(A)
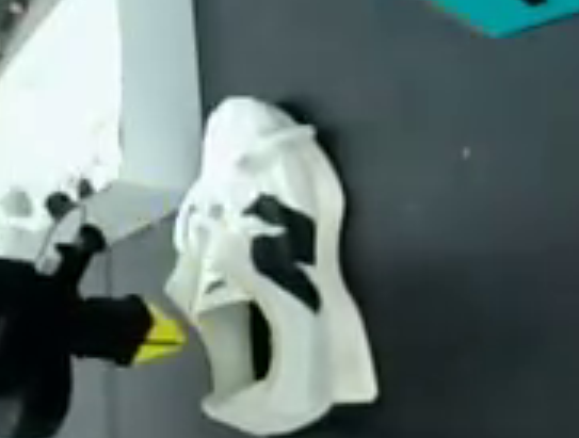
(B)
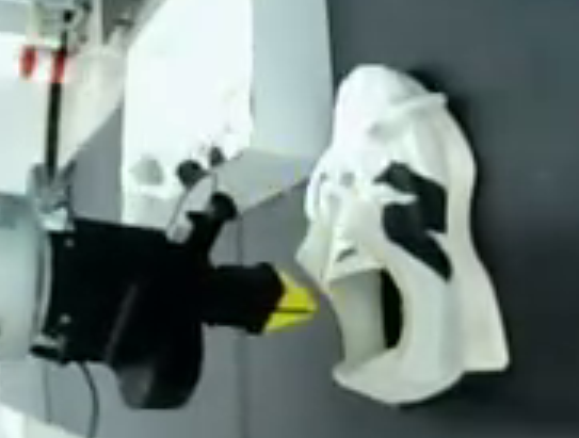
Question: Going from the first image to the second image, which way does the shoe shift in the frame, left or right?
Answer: right

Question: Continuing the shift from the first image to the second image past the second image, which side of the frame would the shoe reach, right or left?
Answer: right

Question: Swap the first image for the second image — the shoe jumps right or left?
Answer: right

